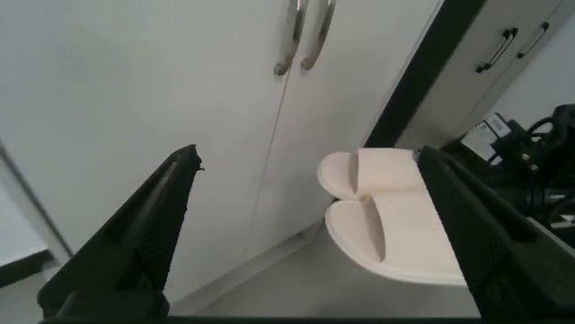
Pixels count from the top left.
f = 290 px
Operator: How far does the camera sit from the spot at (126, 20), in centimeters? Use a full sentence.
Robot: The distance from the camera to the spot at (126, 20) is 16.4 cm.
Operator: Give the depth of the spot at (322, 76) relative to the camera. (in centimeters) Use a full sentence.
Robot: The spot at (322, 76) sits 32.5 cm from the camera.
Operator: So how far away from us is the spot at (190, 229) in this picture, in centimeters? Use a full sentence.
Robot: The image puts the spot at (190, 229) at a depth of 33.3 cm.
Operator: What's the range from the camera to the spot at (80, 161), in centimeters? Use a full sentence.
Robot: Measured from the camera, the spot at (80, 161) is 19.4 cm away.
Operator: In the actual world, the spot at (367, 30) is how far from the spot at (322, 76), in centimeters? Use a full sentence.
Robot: A straight line from the spot at (367, 30) to the spot at (322, 76) would be 8.2 cm long.
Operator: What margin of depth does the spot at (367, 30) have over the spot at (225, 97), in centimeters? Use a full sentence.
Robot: Behind the spot at (225, 97), at a greater camera distance, sits the spot at (367, 30), by 9.3 cm.
